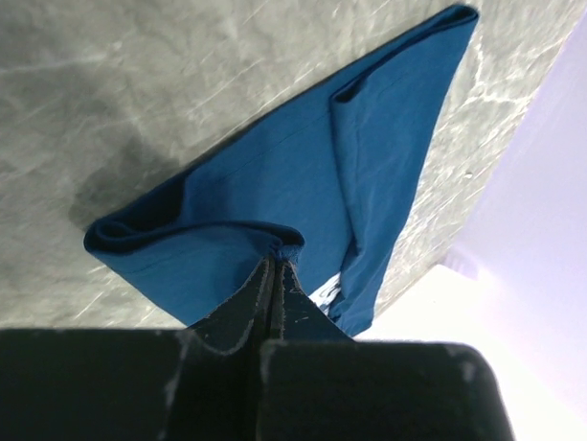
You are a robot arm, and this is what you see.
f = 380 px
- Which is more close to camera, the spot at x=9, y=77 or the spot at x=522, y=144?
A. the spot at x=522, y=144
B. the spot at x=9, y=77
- B.
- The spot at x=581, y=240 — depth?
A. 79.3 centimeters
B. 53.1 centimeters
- B.
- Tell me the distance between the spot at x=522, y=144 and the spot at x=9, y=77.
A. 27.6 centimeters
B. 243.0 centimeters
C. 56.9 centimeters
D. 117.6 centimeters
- C.
